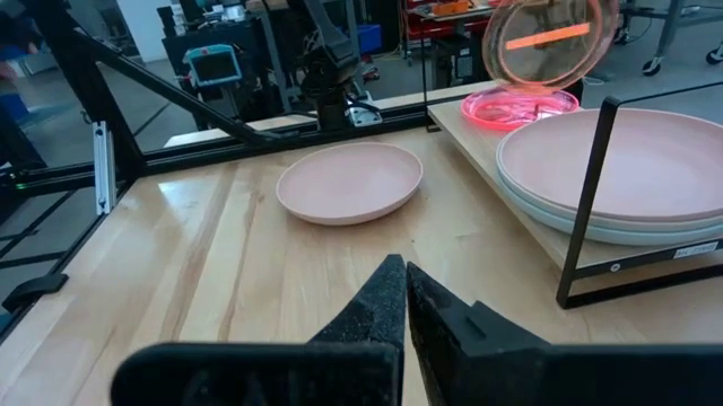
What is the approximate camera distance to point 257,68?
250.6 cm

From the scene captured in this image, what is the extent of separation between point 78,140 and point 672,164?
3838mm

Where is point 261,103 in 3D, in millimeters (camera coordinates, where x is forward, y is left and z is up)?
(2666, 735, 751)

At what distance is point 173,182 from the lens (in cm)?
59.6

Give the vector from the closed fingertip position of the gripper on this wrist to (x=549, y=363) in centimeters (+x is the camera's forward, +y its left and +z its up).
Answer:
(-7.4, -0.8, 0.3)

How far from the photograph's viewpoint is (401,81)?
336.3cm

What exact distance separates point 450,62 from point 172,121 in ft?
8.32

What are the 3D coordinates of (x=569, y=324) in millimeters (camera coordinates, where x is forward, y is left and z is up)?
(287, -164, -93)

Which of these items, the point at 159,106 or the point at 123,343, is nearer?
the point at 123,343

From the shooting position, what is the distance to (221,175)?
59.1 centimetres

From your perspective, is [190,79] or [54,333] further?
[190,79]

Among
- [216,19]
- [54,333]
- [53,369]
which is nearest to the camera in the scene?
[53,369]

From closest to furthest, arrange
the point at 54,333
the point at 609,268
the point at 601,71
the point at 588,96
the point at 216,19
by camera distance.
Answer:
the point at 609,268
the point at 54,333
the point at 216,19
the point at 588,96
the point at 601,71

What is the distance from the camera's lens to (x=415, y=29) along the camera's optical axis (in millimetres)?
3478

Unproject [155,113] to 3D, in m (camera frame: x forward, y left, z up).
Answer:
(3.476, 1.977, 0.888)

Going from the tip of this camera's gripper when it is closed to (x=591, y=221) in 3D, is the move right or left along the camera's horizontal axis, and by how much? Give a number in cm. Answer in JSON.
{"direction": "right", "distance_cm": 15.8}

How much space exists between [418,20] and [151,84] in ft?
10.59

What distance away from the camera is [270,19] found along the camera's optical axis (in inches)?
92.44

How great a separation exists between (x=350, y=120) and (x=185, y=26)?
222.0 cm

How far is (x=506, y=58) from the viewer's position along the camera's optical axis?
0.50 m

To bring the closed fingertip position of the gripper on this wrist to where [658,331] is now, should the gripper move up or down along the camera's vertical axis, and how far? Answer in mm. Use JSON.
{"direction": "down", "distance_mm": 76}

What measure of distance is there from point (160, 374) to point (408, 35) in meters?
3.96

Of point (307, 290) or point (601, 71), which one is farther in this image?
point (601, 71)

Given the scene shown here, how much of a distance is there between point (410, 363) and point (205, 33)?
252.0cm

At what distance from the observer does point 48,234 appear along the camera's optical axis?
85.07 inches

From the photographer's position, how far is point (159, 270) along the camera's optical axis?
411 millimetres

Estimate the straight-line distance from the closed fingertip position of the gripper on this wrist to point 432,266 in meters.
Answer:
0.26
